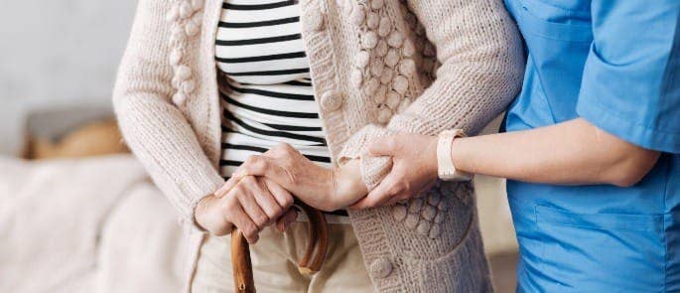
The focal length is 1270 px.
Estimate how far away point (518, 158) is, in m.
1.457
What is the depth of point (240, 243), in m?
1.576
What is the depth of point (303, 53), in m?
1.631
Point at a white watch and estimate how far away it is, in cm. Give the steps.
Pixel: (446, 157)
Opposite edges: (446, 130), (452, 180)
Size in the image = √((452 - 446)² + (180 - 130)²) = 50 px
True size ≈ 6.0 cm
Depth = focal length × true size / size in the image = 1270 × 6.0 / 50 = 152.4 cm
